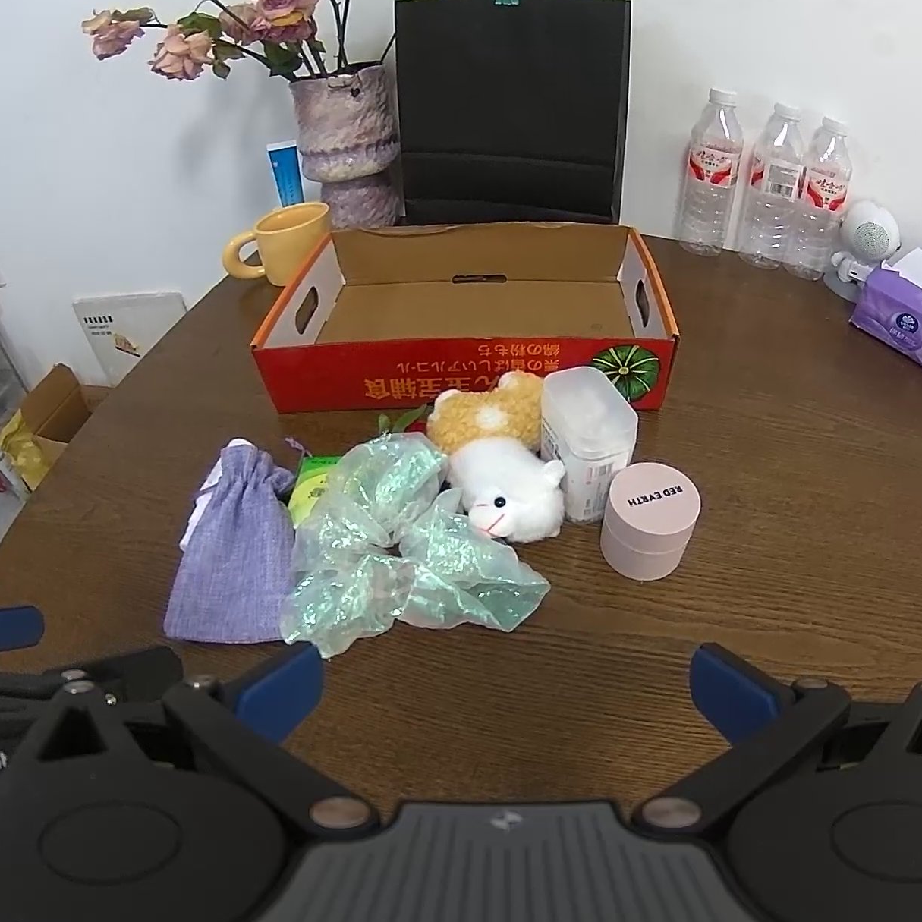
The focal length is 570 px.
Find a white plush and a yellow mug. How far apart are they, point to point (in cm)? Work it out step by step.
White plush: pixel (510, 491), depth ≈ 33.6 cm
Yellow mug: pixel (287, 234), depth ≈ 55.0 cm
Gap in the image plane ≈ 39.5 cm
Depth gap = 55.0 − 33.6 = 21.4 cm
Distance = √(gap in the image plane² + depth gap²) = √(39.5² + 21.4²) = 44.9 cm
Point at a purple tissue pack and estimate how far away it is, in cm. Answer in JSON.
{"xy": [898, 313], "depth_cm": 49.4}
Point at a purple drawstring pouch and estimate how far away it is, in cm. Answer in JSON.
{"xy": [232, 580], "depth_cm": 32.9}
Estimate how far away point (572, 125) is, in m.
0.489
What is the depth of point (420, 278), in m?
0.584
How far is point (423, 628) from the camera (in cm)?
33.0
